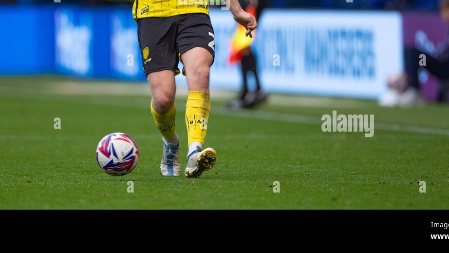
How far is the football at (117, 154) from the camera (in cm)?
767.2
